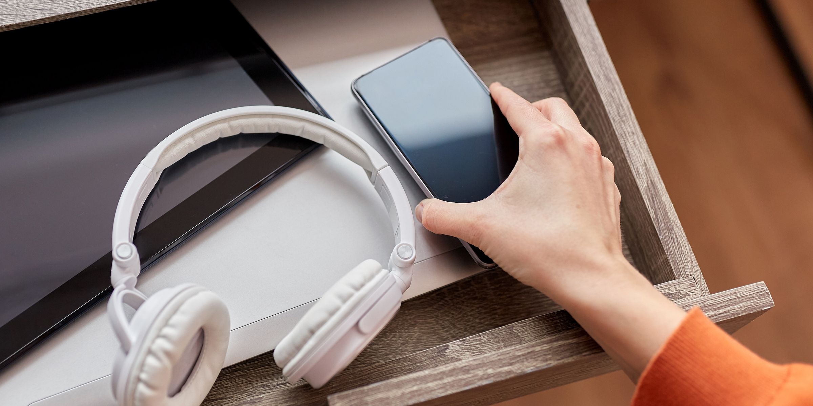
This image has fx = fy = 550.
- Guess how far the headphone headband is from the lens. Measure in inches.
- Looks like 14.3 inches.
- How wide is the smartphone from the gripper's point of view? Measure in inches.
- 3.2 inches, roughly.
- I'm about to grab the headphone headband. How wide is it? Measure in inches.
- 6.6 inches
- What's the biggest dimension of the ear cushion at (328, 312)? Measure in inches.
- close to 2.9 inches
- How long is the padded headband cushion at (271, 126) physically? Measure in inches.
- I'd put the padded headband cushion at (271, 126) at 5.8 inches.
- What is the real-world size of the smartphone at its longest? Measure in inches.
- About 6.7 inches.
